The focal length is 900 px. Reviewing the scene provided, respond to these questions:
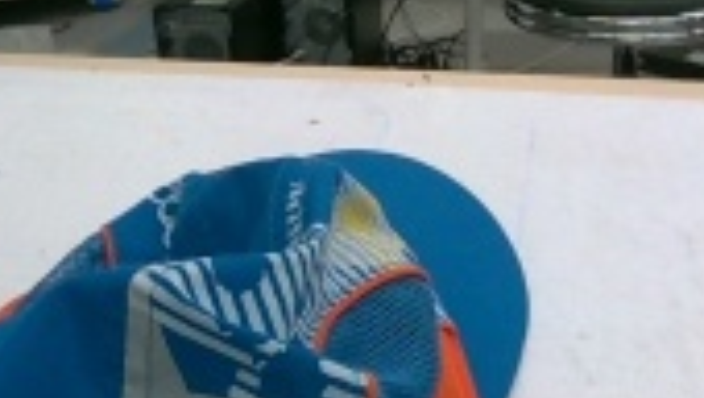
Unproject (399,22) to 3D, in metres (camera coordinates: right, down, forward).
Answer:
(0.139, -0.530, 2.677)

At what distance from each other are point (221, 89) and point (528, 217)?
0.22m

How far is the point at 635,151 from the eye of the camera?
42.1 centimetres

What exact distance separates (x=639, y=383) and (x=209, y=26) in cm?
149.6

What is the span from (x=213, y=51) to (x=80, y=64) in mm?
1156

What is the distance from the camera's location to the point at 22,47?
2.64m

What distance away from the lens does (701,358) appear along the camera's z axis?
29.4cm

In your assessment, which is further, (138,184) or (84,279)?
(138,184)

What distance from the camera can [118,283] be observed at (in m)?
0.17

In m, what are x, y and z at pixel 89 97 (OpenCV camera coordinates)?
(-0.154, -0.059, 0.514)

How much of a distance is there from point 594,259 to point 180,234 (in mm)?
159

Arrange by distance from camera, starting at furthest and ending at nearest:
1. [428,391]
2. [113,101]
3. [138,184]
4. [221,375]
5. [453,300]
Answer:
[113,101]
[138,184]
[453,300]
[428,391]
[221,375]

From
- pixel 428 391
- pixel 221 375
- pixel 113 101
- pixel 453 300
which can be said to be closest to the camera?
pixel 221 375

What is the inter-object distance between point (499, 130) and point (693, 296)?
15.0 cm

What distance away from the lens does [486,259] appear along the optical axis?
1.098 feet

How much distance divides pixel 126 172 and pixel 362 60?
61.57 inches

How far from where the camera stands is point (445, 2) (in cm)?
289.3

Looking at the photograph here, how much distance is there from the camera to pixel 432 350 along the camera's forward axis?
22.4 centimetres

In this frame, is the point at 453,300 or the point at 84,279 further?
the point at 453,300

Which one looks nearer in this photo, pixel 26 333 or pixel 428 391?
pixel 26 333

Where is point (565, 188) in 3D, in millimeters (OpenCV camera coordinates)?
(90, -6, 393)

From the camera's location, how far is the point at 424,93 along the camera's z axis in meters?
0.50

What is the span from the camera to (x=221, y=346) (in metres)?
0.16
